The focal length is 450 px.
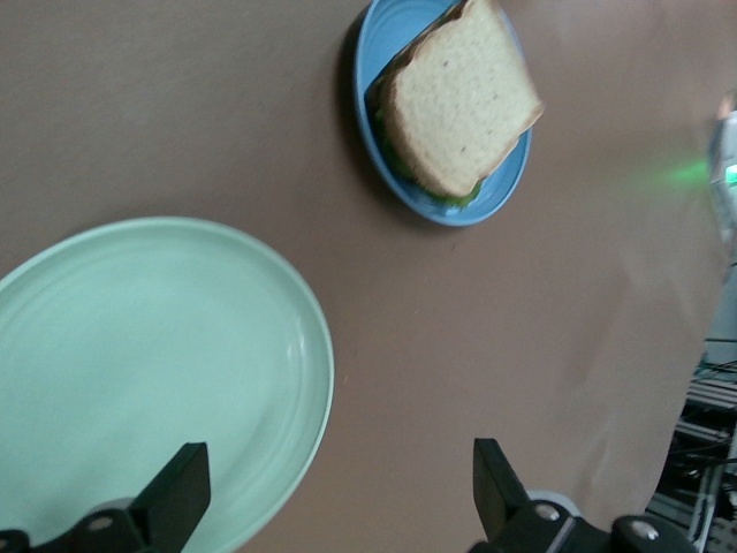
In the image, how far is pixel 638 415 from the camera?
672 mm

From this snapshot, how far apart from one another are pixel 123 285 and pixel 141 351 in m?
0.039

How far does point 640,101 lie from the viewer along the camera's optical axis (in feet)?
2.013

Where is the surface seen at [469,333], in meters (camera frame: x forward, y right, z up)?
(0.428, 0.093, -0.050)

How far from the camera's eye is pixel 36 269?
0.210 metres

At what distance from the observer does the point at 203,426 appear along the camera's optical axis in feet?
0.898

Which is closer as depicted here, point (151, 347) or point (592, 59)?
point (151, 347)

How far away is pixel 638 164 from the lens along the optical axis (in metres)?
0.620

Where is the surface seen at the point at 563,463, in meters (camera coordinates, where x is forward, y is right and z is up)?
(0.552, 0.238, -0.227)

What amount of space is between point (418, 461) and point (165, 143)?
1.059ft

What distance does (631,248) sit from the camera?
24.55 inches

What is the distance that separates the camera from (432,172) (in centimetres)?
30.7

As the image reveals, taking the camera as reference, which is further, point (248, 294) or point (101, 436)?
point (248, 294)

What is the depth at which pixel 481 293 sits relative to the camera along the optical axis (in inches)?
17.14

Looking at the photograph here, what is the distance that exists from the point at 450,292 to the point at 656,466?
23.29 inches

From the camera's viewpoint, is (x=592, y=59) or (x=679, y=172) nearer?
(x=592, y=59)

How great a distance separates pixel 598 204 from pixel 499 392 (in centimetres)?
27.8

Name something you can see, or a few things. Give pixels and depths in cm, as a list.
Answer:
- blue plate [380, 36]: 33.9 cm
- sandwich [460, 98]: 31.6 cm
- mint-green plate [138, 369]: 25.0 cm
